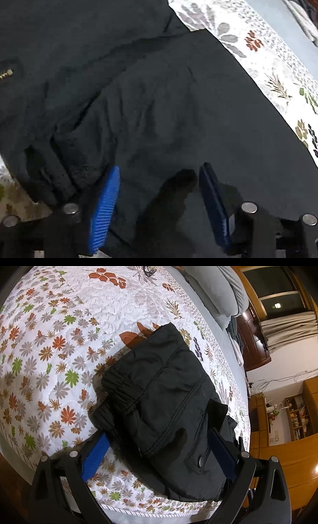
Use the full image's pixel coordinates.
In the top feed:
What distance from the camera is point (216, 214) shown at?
0.081 meters

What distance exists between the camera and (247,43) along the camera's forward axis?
42.1cm

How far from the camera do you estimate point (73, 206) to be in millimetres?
74

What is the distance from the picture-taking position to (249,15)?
52.9 centimetres

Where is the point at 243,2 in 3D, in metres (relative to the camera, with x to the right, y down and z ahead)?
(0.275, -0.402, 0.555)

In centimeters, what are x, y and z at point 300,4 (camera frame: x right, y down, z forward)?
(92.6, -78.2, 96.3)

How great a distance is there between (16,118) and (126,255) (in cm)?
12.1

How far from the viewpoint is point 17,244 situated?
52 millimetres

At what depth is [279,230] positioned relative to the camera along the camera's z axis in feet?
0.217

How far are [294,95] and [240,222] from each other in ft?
1.532

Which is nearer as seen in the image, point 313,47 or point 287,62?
point 287,62

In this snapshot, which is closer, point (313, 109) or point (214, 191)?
point (214, 191)

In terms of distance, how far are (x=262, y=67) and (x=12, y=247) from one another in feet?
1.533

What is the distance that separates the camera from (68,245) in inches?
2.16

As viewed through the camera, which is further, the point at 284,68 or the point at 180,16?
the point at 284,68

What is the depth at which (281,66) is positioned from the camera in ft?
1.536

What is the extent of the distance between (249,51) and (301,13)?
1.008 m

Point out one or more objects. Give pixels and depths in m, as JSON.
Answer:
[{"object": "black pants", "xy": [77, 58], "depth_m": 0.160}]
